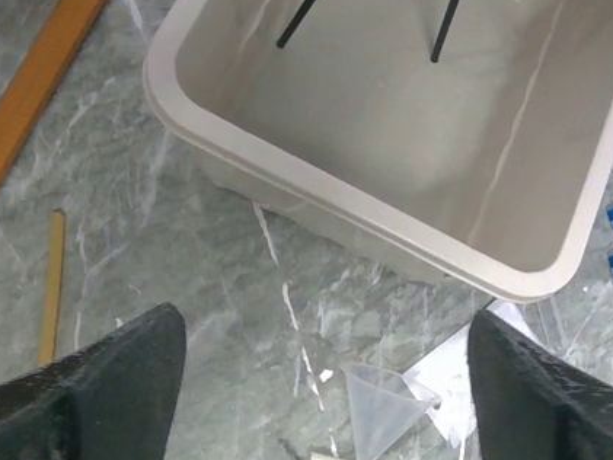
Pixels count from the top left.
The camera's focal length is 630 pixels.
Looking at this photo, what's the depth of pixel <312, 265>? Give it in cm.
40.9 centimetres.
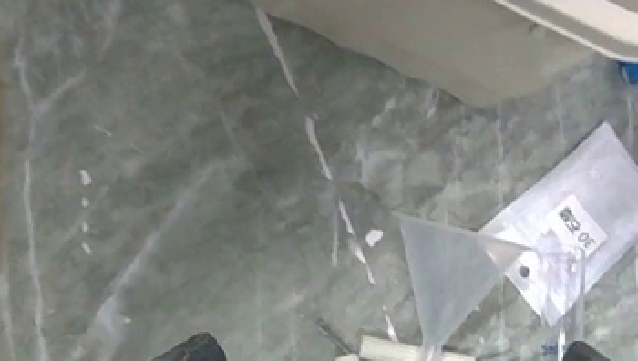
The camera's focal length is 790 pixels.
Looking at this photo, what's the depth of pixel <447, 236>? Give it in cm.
36.8 centimetres.
